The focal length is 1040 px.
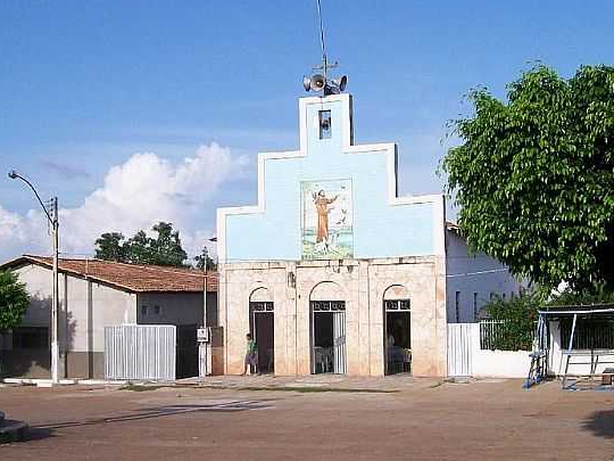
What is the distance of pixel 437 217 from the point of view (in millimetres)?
34130

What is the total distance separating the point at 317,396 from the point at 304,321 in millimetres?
7183

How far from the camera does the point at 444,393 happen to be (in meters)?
28.7

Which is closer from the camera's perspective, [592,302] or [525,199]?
[525,199]

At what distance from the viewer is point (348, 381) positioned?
32877 mm

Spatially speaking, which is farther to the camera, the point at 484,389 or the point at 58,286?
the point at 58,286

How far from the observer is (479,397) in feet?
88.6

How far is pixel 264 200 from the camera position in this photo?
1437 inches

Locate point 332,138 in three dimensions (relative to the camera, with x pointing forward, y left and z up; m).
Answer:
(35.61, -0.87, 3.14)

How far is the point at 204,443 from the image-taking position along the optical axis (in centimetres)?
1725

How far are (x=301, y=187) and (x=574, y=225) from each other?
23.2 metres

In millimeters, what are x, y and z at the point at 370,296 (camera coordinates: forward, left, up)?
(34906, -2097, -2200)

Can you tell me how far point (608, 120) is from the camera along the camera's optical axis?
13022mm

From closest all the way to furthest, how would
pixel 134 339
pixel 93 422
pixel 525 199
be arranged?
pixel 525 199, pixel 93 422, pixel 134 339

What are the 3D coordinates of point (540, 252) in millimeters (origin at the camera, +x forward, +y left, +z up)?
(13447, -2970, -275)

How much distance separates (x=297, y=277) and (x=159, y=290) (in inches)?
197

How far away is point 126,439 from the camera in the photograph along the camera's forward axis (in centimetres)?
1793

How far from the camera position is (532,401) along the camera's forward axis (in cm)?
2553

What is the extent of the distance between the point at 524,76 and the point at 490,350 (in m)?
20.7

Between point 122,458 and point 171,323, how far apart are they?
22.9 m

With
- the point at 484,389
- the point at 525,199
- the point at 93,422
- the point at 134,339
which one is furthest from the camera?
the point at 134,339

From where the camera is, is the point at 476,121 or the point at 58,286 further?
the point at 58,286

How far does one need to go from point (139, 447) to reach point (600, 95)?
29.2ft
